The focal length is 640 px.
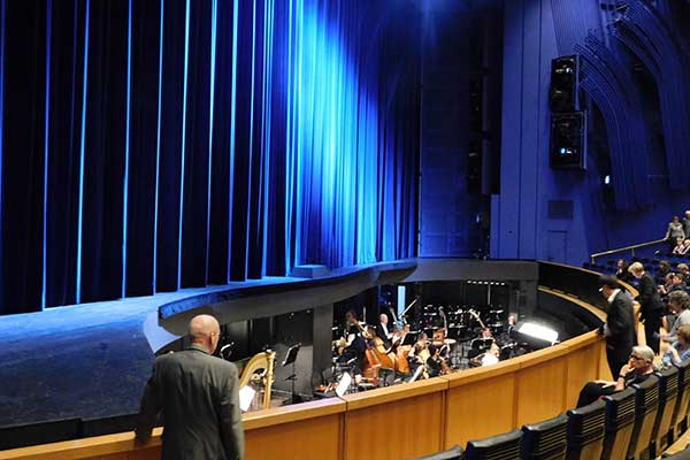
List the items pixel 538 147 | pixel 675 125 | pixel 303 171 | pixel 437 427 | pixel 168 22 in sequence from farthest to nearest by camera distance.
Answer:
pixel 538 147 > pixel 675 125 > pixel 303 171 > pixel 168 22 > pixel 437 427

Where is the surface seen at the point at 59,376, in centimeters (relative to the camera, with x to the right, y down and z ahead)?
(-183, 94, 410)

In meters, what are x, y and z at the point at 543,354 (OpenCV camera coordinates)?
(1.52, 0.96, 4.89)

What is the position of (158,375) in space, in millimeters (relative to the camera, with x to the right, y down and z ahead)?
(-821, 639, 2803)

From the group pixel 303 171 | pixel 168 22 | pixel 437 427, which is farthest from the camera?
pixel 303 171

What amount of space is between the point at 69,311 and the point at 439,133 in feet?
49.5

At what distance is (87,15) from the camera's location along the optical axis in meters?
7.43

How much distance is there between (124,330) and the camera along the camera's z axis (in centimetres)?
571

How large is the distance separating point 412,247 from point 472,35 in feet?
23.3

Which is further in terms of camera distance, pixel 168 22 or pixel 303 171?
pixel 303 171

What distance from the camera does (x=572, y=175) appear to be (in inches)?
727

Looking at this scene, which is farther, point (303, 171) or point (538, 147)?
point (538, 147)

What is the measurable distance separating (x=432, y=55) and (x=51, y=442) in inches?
732

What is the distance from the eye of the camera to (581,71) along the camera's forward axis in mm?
17719

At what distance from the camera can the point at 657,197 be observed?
56.6ft

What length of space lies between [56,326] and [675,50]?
1569cm

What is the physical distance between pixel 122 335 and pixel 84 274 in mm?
2217

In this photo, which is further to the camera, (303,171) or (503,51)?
(503,51)

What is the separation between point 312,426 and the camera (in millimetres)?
3277

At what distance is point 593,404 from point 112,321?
4458 mm

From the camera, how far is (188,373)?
277 centimetres

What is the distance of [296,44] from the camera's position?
1237cm

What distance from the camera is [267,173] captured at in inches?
460
